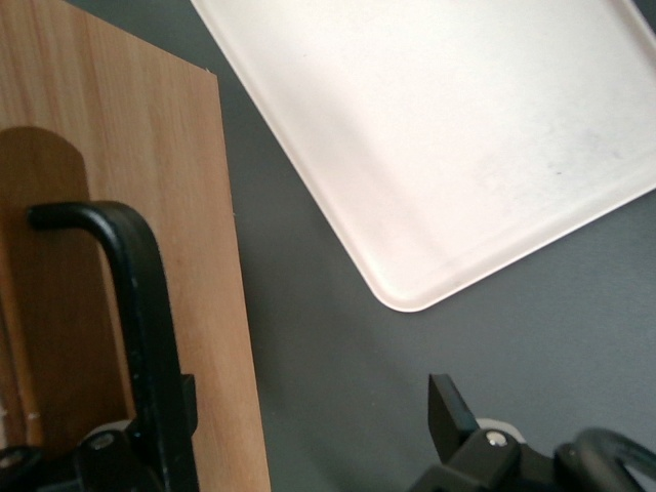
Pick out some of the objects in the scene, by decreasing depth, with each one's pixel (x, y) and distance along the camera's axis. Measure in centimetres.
- white plastic tray: [444, 144], 33.1 cm
- light wooden board: [144, 123], 17.6 cm

